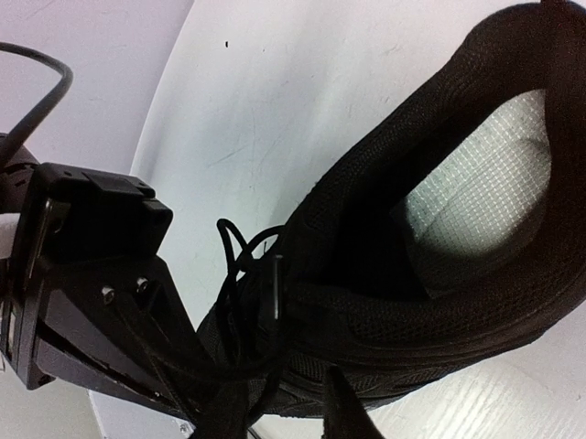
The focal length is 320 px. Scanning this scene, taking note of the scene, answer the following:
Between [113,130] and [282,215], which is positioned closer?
[282,215]

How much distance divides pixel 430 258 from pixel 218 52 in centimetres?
37.0

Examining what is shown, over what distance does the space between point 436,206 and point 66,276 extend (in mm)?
172

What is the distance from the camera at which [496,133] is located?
137mm

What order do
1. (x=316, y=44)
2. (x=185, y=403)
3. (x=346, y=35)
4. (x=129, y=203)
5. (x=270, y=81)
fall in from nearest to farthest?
(x=185, y=403)
(x=129, y=203)
(x=346, y=35)
(x=316, y=44)
(x=270, y=81)

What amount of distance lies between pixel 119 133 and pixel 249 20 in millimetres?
360

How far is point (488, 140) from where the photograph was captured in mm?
140

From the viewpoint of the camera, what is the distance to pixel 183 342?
0.389 feet

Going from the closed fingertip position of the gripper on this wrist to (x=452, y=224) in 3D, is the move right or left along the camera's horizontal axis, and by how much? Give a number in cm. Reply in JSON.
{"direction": "right", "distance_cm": 8.5}

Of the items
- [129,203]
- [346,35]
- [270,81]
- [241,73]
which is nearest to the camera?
[129,203]

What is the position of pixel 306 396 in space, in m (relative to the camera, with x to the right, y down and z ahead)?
(0.009, 0.080, 0.129)

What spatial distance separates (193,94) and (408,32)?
1.031ft

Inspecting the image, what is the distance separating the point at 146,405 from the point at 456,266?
0.15m

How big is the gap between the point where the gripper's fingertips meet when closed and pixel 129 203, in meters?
0.09

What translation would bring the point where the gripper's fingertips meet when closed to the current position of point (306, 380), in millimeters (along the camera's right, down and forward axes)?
(6, 16, 28)

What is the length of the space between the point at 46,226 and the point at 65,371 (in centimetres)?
5.5

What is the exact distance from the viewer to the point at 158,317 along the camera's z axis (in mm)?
125

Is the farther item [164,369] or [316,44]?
[316,44]

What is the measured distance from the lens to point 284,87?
26.6cm

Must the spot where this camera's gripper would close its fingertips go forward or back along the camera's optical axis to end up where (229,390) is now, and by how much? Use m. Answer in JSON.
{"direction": "back", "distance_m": 0.017}

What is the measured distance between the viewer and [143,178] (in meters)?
0.50

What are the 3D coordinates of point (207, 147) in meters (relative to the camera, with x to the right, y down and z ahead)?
(-0.091, -0.083, 0.349)

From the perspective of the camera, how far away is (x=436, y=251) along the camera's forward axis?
154 millimetres

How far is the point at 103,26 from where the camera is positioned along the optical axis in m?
0.45

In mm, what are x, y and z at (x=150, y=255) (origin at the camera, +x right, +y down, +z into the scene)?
(-65, 17, 141)

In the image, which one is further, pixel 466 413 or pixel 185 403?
pixel 466 413

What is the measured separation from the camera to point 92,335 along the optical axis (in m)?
0.09
